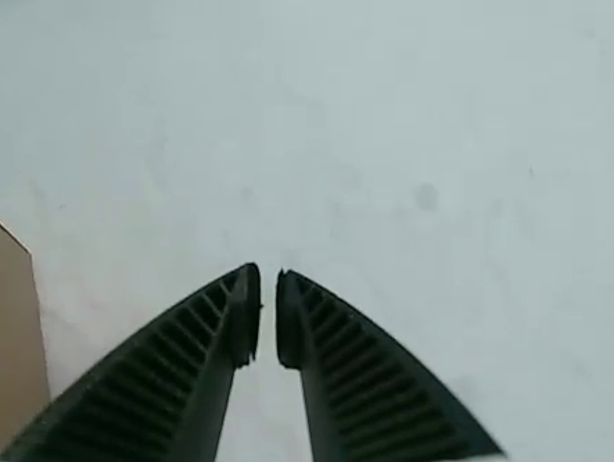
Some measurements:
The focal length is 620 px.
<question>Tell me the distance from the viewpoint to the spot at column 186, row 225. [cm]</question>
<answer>28.1</answer>
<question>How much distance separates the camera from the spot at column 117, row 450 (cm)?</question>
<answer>8.6</answer>
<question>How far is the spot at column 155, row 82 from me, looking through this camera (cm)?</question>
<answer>32.9</answer>
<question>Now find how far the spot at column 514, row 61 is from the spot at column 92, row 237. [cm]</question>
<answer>22.2</answer>
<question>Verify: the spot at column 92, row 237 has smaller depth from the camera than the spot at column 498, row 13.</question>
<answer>Yes</answer>
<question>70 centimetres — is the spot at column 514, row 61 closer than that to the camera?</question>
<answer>Yes</answer>
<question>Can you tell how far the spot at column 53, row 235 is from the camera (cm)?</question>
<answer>28.4</answer>
